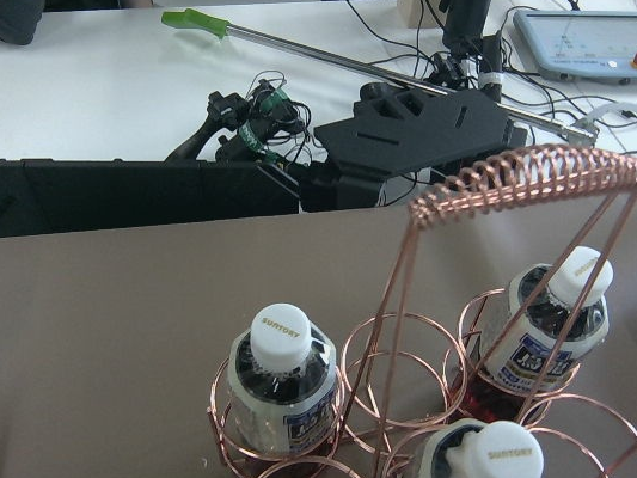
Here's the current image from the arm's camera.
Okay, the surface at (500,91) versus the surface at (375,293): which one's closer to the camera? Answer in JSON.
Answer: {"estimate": "surface at (375,293)"}
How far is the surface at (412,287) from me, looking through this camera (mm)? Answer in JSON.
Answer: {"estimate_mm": 555}
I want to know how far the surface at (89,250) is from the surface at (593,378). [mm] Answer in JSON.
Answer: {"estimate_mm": 500}
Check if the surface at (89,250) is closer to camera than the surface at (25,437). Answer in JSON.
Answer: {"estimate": false}
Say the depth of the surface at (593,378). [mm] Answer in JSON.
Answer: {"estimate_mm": 498}
